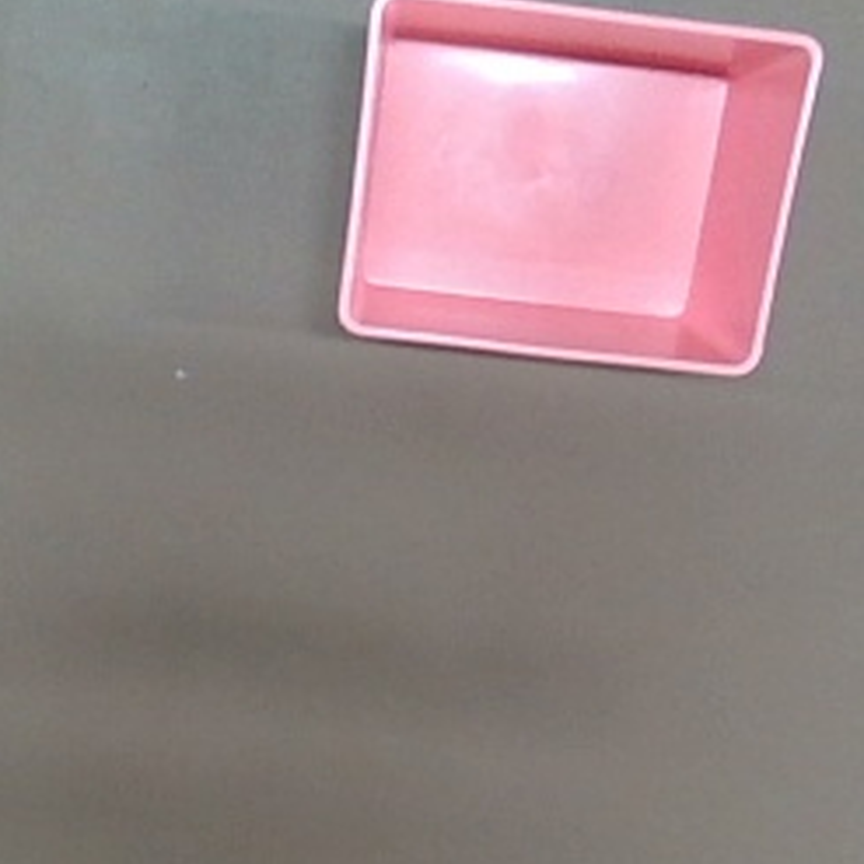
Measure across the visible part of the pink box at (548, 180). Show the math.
Physical size ≈ 15.3 cm
Edge pixels: (360, 158), (787, 210)
Apparent size = √((787 − 360)² + (210 − 158)²) = 430 px
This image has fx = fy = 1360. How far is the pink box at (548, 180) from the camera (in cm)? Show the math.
Depth = focal length × physical size ÷ apparent size = 1360 × 15.3 ÷ 430 = 48.4 cm
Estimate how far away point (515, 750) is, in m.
0.585
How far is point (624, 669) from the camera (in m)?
0.573
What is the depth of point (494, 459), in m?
0.542
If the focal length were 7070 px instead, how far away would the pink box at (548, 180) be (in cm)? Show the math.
Depth = focal length × physical size ÷ apparent size = 7070 × 15.3 ÷ 430 = 251.6 cm
